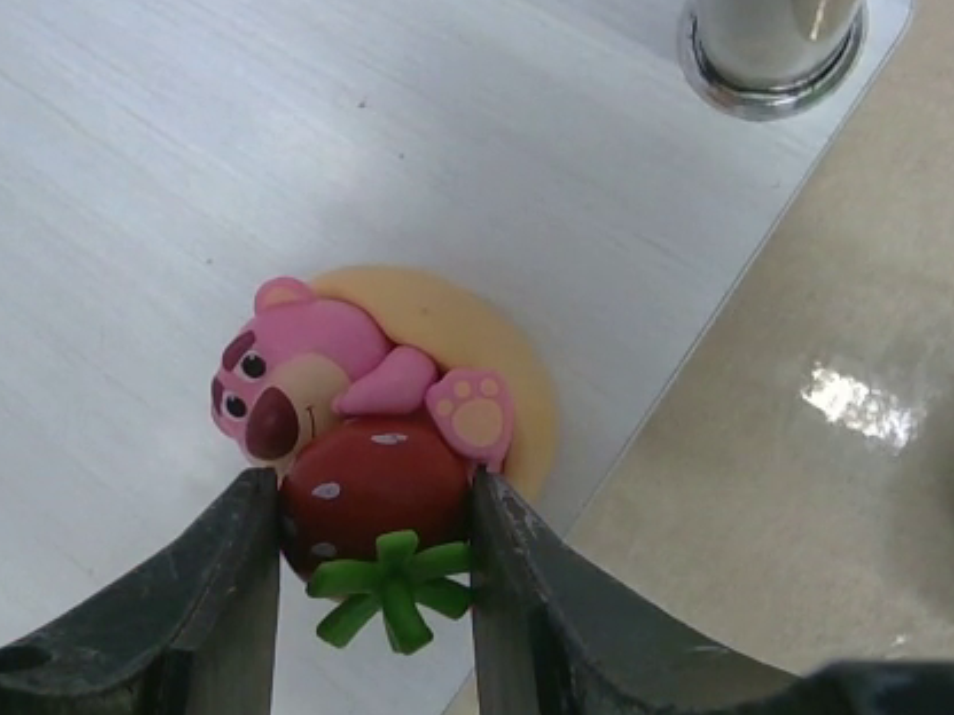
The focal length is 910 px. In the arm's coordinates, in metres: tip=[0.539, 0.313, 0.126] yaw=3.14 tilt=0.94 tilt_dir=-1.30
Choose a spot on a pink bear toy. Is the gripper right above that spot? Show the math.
Pink bear toy: pixel (322, 374)
Going straight down, the gripper lands at: (376, 484)
Gap right in the image ≈ -0.008 m
Gap up in the image ≈ 0.018 m
Image right, in the arm's axes = (cos(yaw), sin(yaw)) = (cos(3.14), sin(3.14)) = (-1.000, 0.002)
Image up, in the arm's axes = (-sin(yaw), cos(yaw)) = (-0.002, -1.000)
Move = gap right × image right + gap up × image up = -0.008 × (-1.000, 0.002) + 0.018 × (-0.002, -1.000) = (0.008, -0.018) m
Target = tip + move = (0.539, 0.313) + (0.008, -0.018) = (0.547, 0.295) m
Length of the move = √(0.008² + (-0.018)²) = 0.01970 m
Lined up (within 0.02 m)? 0.01970 < 0.02, so yes
